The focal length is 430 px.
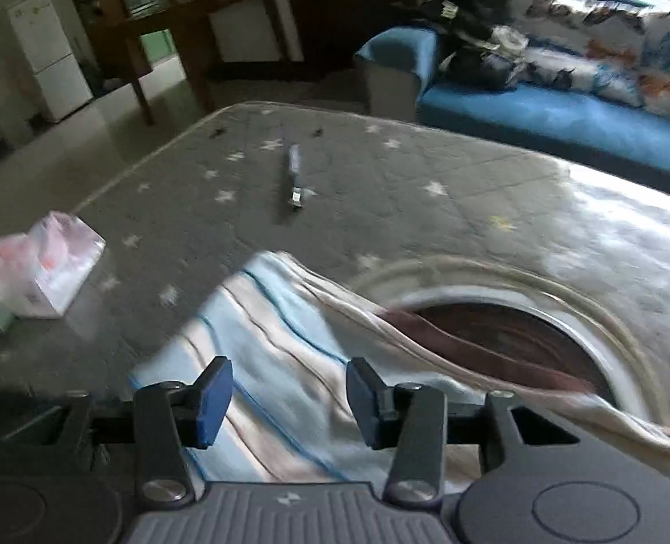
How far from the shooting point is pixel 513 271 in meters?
0.329

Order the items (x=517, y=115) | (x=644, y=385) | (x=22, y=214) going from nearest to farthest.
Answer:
(x=644, y=385) < (x=517, y=115) < (x=22, y=214)

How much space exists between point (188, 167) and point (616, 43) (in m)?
1.585

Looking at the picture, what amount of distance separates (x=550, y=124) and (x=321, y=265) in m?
1.053

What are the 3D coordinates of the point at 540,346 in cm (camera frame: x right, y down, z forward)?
(14.9, 5.4, 27.8)

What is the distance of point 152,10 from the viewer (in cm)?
215.6

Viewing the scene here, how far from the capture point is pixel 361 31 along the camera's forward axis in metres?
2.238

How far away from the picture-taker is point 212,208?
1.540 feet

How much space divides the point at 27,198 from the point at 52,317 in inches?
104.70

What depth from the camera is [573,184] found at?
392 millimetres

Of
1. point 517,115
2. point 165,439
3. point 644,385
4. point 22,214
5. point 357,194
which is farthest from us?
point 22,214

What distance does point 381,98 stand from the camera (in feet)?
4.469

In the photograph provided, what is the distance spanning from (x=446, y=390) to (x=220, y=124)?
1.835 feet

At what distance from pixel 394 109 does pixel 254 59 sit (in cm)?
178.8

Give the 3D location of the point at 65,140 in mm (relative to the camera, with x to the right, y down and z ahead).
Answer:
(-2249, -1116, 2948)

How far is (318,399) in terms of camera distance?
10.89 inches

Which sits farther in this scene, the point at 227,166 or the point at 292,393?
the point at 227,166

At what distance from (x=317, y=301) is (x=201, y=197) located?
0.245m

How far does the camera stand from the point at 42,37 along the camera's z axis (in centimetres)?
289.2

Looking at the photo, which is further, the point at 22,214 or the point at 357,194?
the point at 22,214

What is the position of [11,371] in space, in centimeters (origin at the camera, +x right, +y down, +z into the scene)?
(-32.7, 10.6, 33.4)

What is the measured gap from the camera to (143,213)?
493mm

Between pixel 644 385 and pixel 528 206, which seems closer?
pixel 644 385
